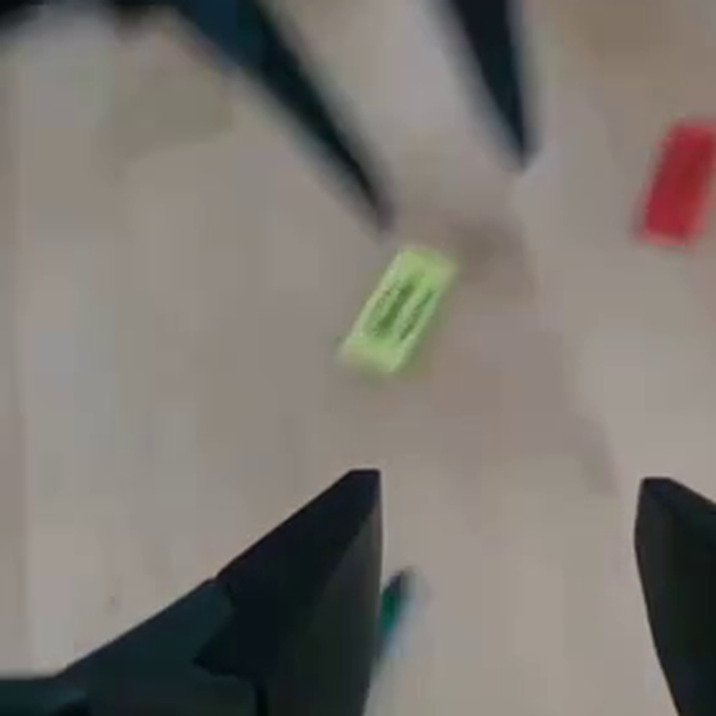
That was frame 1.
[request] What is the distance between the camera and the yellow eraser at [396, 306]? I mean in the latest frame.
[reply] I'd estimate 28.8 cm.
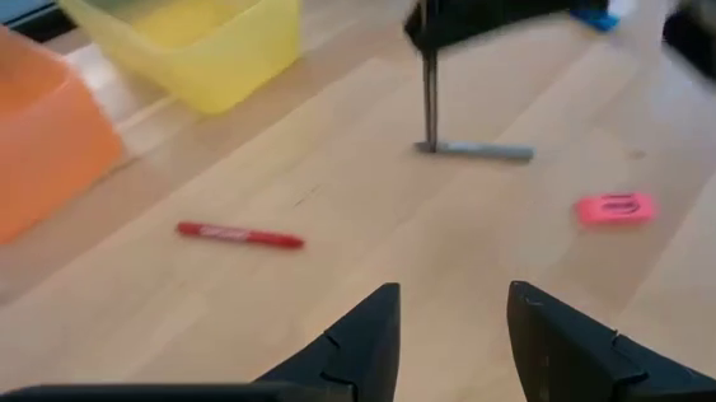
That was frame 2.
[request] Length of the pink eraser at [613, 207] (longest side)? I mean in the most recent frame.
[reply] 5.4 cm or so.
